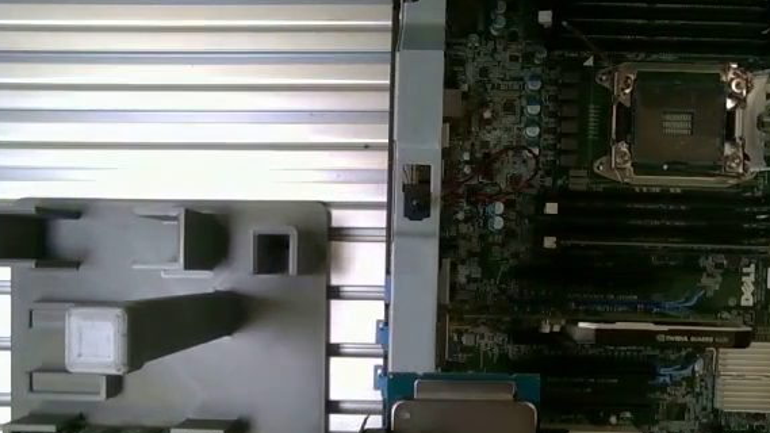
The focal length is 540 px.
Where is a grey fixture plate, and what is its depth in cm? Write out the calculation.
Position in the image: (263, 374)
Endpoints: (13, 349), (325, 353)
Span in pixels = √((325 - 13)² + (353 - 349)²) = 312 px
Actual span ≈ 21.6 cm
Distance from the camera = focal length · actual span / span in pixels = 540 · 21.6 / 312 = 37.4 cm
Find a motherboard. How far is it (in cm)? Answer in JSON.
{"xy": [647, 196], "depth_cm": 33.5}
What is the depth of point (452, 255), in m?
0.341
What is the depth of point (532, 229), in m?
0.333
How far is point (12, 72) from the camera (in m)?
0.365
